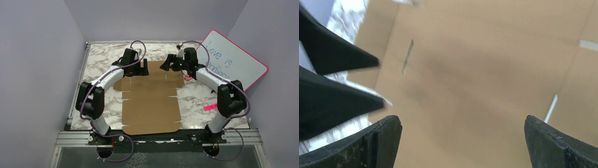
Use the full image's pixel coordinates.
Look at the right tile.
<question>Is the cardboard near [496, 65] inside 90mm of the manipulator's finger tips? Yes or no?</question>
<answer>No</answer>
